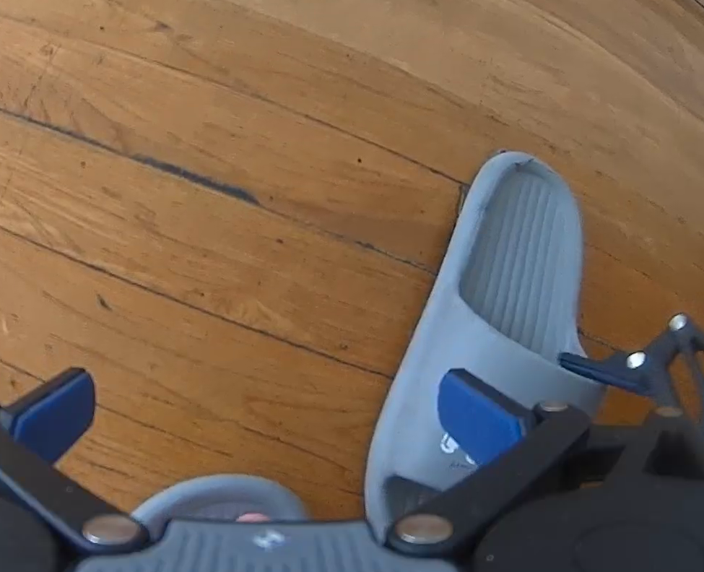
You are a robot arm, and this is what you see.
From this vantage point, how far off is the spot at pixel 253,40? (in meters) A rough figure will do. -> 0.31 metres
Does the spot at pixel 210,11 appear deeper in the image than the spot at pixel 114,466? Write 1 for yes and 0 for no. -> 1
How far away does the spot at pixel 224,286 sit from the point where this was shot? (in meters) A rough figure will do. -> 0.28 metres
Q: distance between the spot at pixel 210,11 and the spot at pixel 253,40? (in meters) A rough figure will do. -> 0.04 metres
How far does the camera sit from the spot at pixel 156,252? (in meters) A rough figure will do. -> 0.27 metres
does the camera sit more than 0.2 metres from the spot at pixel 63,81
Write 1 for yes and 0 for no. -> 1
